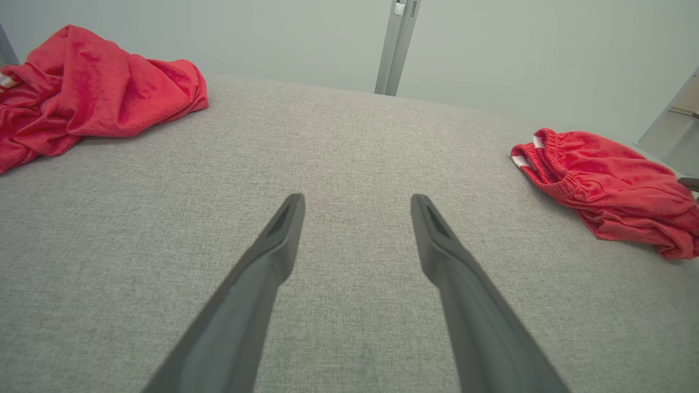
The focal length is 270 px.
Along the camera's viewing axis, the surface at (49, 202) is 17.4 centimetres out.
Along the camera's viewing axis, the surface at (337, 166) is 25.1 centimetres out.
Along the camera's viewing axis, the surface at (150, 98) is 24.9 centimetres out.
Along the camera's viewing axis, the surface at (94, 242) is 16.0 centimetres out.
